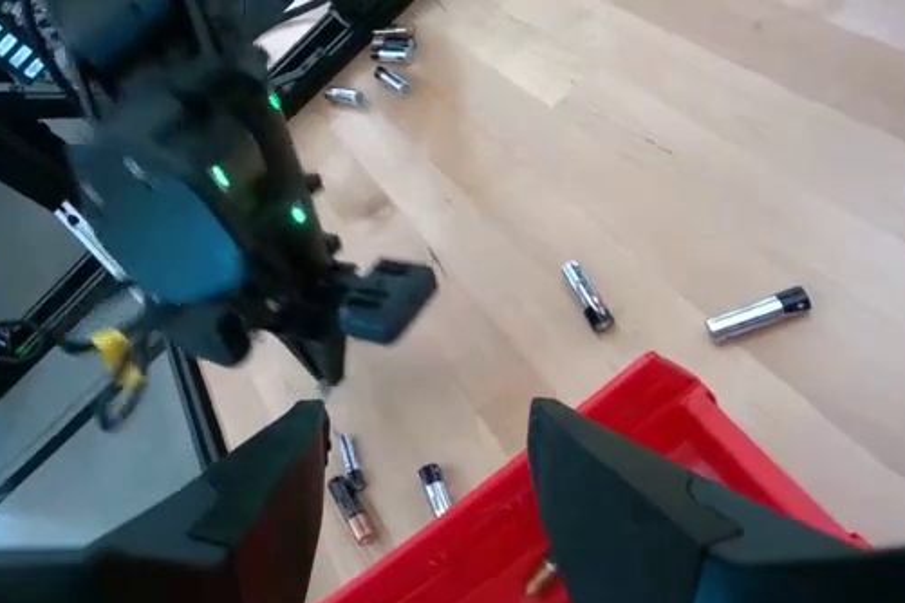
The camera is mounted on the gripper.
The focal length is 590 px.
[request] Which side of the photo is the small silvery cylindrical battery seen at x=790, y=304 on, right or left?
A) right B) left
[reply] A
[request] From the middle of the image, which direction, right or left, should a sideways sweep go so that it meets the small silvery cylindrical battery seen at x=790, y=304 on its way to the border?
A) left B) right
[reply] B
